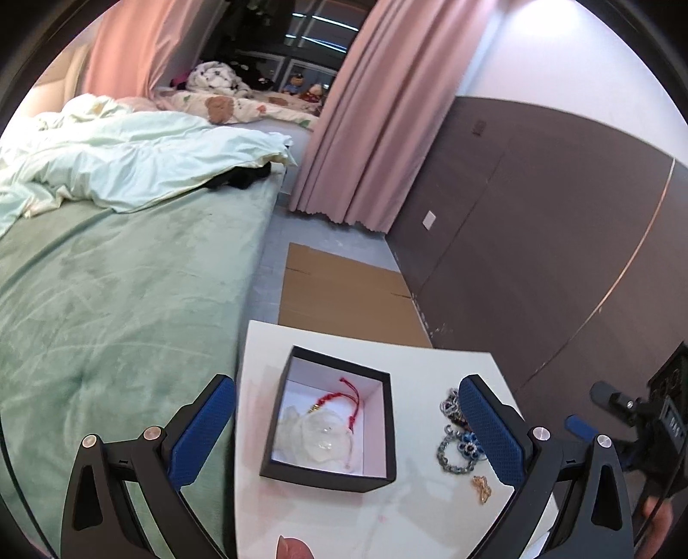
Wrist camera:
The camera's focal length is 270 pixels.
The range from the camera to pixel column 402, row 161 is 144.5 cm.
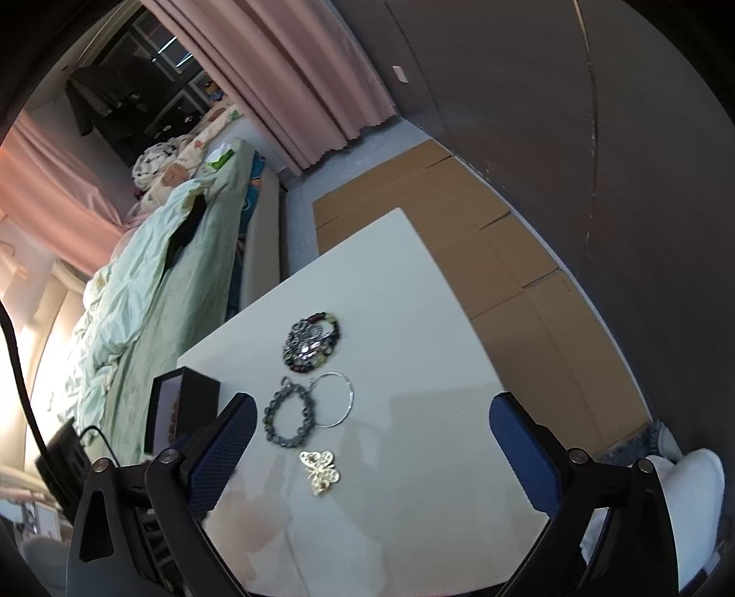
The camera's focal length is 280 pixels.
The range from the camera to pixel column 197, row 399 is 28.6 cm.
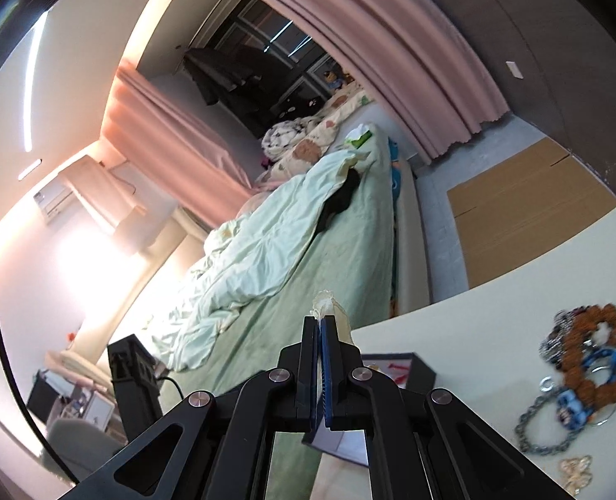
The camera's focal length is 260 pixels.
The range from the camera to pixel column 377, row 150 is 104.3 cm.
